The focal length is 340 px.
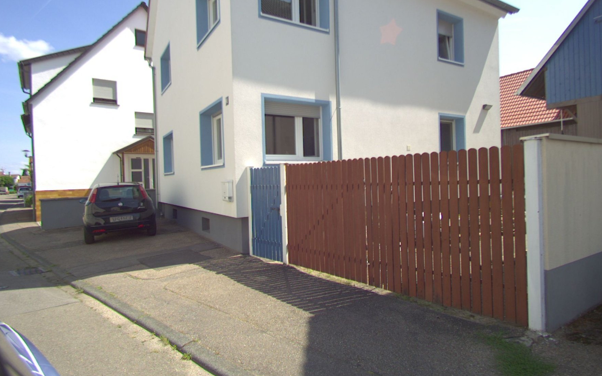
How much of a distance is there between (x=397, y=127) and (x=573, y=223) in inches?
229

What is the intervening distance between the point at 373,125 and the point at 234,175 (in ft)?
12.3

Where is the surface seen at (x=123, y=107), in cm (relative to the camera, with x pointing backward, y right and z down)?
(-1656, -868, -386)

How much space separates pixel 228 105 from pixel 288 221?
8.20 ft

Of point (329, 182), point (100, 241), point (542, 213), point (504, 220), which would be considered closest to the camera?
point (542, 213)

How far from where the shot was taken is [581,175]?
10.7 ft

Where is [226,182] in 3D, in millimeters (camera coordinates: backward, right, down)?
(-6542, -1445, -97)

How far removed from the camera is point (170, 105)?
10816 millimetres

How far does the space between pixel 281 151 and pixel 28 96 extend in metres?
13.2

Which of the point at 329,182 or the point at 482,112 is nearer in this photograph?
the point at 329,182

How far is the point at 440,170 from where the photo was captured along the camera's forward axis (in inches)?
144

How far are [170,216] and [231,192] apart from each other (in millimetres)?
6600

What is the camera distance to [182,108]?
956cm

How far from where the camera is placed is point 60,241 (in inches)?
343

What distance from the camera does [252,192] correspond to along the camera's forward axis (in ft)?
21.0

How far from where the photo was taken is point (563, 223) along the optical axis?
306 centimetres

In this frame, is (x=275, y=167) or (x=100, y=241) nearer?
(x=275, y=167)

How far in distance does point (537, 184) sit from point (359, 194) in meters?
1.93

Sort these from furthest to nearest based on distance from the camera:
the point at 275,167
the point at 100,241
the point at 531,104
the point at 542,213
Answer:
the point at 531,104, the point at 100,241, the point at 275,167, the point at 542,213

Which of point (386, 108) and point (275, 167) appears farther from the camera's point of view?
point (386, 108)

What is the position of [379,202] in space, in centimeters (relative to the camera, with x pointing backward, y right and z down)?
(-423, 96, 18)

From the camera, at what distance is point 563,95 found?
13.6m

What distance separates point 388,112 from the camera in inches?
335
